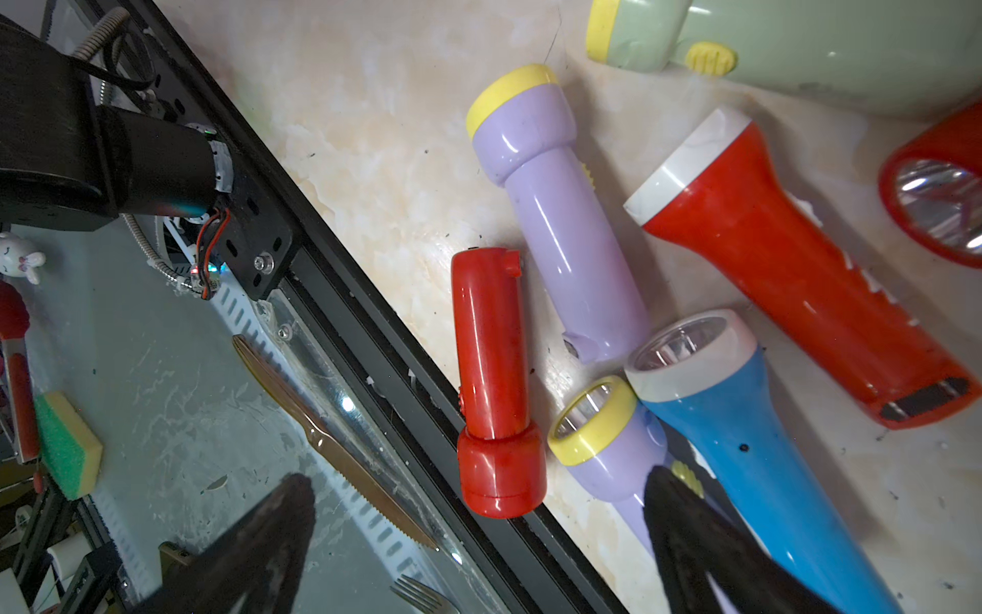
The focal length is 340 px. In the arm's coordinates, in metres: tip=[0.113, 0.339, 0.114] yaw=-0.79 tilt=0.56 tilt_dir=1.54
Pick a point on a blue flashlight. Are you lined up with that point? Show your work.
Blue flashlight: at (697, 372)
Going straight down, the gripper lands at: (555, 381)
Offset right in the picture ≈ 0.059 m
Offset up in the picture ≈ 0.024 m
Picture right, in the arm's axes = (cos(yaw), sin(yaw)) = (cos(-0.79), sin(-0.79)) = (0.704, -0.710)
Picture up, in the arm's axes = (-sin(yaw), cos(yaw)) = (0.710, 0.704)
Move = offset right × picture right + offset up × picture up = 0.059 × (0.704, -0.710) + 0.024 × (0.710, 0.704) = (0.059, -0.025) m
Target = tip + move = (0.113, 0.339) + (0.059, -0.025) = (0.172, 0.314) m
Distance to move = √(0.059² + (-0.025)²) = 0.064 m
Lined up (within 0.02 m)? 0.064 ≥ 0.02, so no
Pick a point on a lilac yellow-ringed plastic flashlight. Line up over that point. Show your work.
Lilac yellow-ringed plastic flashlight: at (519, 118)
Going straight down, the gripper lands at: (555, 381)
Offset right in the picture ≈ -0.008 m
Offset up in the picture ≈ 0.116 m
Picture right, in the arm's axes = (cos(yaw), sin(yaw)) = (cos(-0.79), sin(-0.79)) = (0.704, -0.710)
Picture up, in the arm's axes = (-sin(yaw), cos(yaw)) = (0.710, 0.704)
Move = offset right × picture right + offset up × picture up = -0.008 × (0.704, -0.710) + 0.116 × (0.710, 0.704) = (0.077, 0.087) m
Target = tip + move = (0.113, 0.339) + (0.077, 0.087) = (0.190, 0.426) m
Distance to move = √(0.077² + 0.087²) = 0.116 m
Lined up already (within 0.02 m)? 0.116 ≥ 0.02, so no
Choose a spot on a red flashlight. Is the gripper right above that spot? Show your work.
Red flashlight: at (499, 444)
Going straight down, the gripper lands at: (555, 381)
Offset right in the picture ≈ -0.020 m
Offset up in the picture ≈ -0.021 m
Picture right, in the arm's axes = (cos(yaw), sin(yaw)) = (cos(-0.79), sin(-0.79)) = (0.704, -0.710)
Picture up, in the arm's axes = (-sin(yaw), cos(yaw)) = (0.710, 0.704)
Move = offset right × picture right + offset up × picture up = -0.020 × (0.704, -0.710) + (-0.021) × (0.710, 0.704) = (-0.029, -0.001) m
Target = tip + move = (0.113, 0.339) + (-0.029, -0.001) = (0.084, 0.338) m
Distance to move = √((-0.029)² + (-0.001)²) = 0.029 m
Lined up (within 0.02 m)? 0.029 ≥ 0.02, so no
